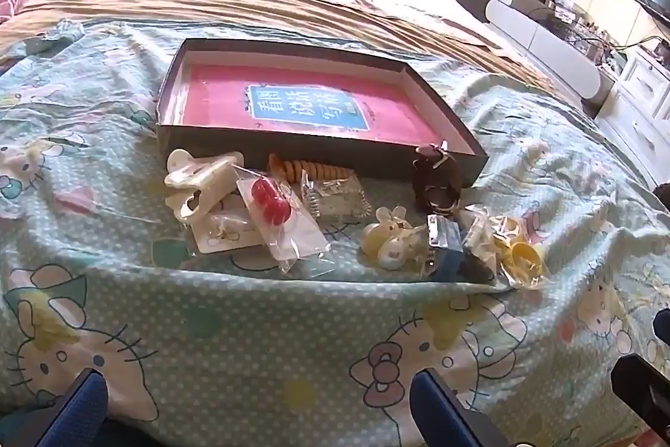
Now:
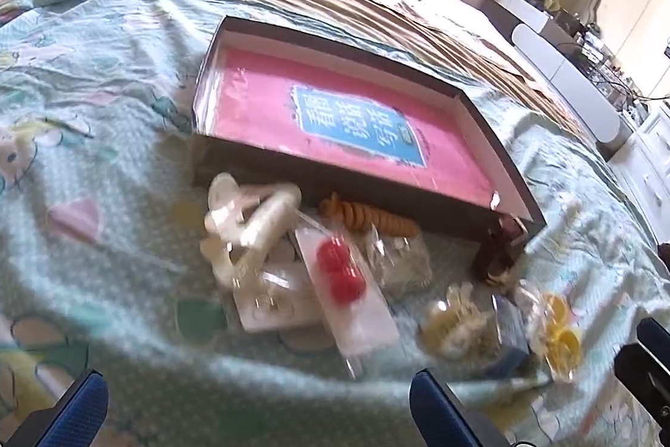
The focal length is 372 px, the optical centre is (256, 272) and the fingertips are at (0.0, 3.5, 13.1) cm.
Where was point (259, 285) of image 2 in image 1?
[211, 221]
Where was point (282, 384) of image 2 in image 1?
[226, 281]
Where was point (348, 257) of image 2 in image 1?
[275, 189]
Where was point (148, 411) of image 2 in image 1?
[132, 321]
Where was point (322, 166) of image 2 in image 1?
[262, 133]
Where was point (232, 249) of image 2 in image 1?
[190, 200]
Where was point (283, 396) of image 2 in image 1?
[228, 290]
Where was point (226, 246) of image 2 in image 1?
[185, 200]
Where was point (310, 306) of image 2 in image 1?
[254, 234]
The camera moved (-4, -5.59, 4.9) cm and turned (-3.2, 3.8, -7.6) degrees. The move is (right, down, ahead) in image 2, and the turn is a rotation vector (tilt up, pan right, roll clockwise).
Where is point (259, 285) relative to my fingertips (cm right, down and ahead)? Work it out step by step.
In image 1: (211, 221)
Lens distortion: small
Without the rotation = (211, 221) rotated by (3.2, -3.8, 7.6) degrees = (194, 192)
Disparity in y = 192 − 285 = -93 px
Pixels from centre = 192 − 272 = -80 px
Depth = (focal length × move down − pixels from centre × move ahead) / disparity = (372 × (-5.59) − (-80) × 4.9) / (-93) = (-2079.48 − (-392)) / (-93) = -1687.48 / (-93) = 18.1 cm
Right of the camera = (x − centre x) × depth / focal length = (259 − 256) × 18.1 / 372 = 0.1 cm
Down from the camera = (y − centre y) × depth / focal length = (285 − 272) × 18.1 / 372 = 0.6 cm
From the fingertips = (right, down, depth) − fingertips = (0.1, 0.6, 18.1) − (0.0, 3.5, 13.1) = (0.1, -2.9, 5.0) cm
Is that point where the fingertips would close? no
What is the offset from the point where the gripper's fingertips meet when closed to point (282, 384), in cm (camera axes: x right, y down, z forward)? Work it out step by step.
In image 1: (226, 281)
Lens distortion: small
Without the rotation = (226, 281) rotated by (3.2, -3.8, 7.6) degrees = (201, 255)
Disparity in y = 255 − 384 = -129 px
Pixels from centre = 255 − 272 = -17 px
Depth = (focal length × move down − pixels from centre × move ahead) / disparity = (372 × (-5.59) − (-17) × 4.9) / (-129) = (-2079.48 − (-83.3)) / (-129) = -1996.18 / (-129) = 15.5 cm
Right of the camera = (x − centre x) × depth / focal length = (282 − 256) × 15.5 / 372 = 1.1 cm
Down from the camera = (y − centre y) × depth / focal length = (384 − 272) × 15.5 / 372 = 4.7 cm
From the fingertips = (right, down, depth) − fingertips = (1.1, 4.7, 15.5) − (0.0, 3.5, 13.1) = (1.1, 1.2, 2.4) cm
Is that point where the fingertips would close? no
